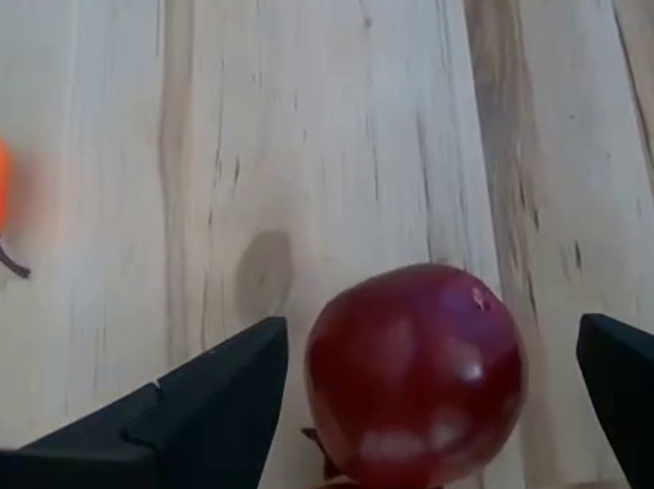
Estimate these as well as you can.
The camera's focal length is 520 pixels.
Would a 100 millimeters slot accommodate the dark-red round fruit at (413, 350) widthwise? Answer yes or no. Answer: Yes.
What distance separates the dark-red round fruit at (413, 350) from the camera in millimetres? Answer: 98 millimeters.
